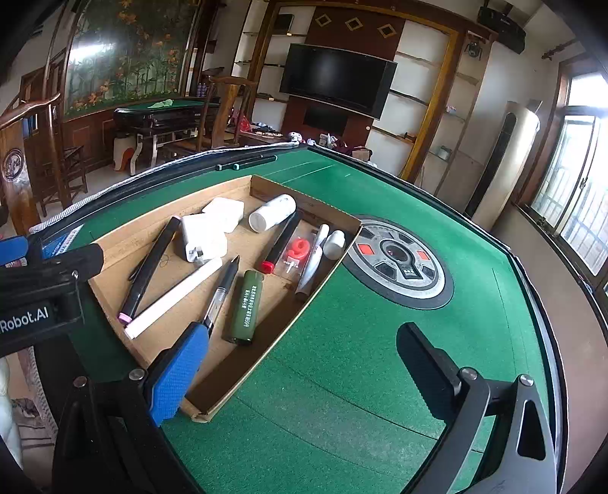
**Question:** Is the point at (317, 336) or the round control panel the nearer one? Reply in plain English.
**Answer:** The point at (317, 336) is closest.

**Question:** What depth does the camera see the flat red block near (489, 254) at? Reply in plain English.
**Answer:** I can't answer that: there isn't a flat red block in the photo.

**Question:** Which object, the white charger near (203, 238) or the point at (343, 254), has more distance to the camera? Reply in plain English.
**Answer:** The point at (343, 254).

**Question:** What's the camera depth reading for the white stick near (175, 296)? Reply in plain English.
**Answer:** I'd estimate 188 mm.

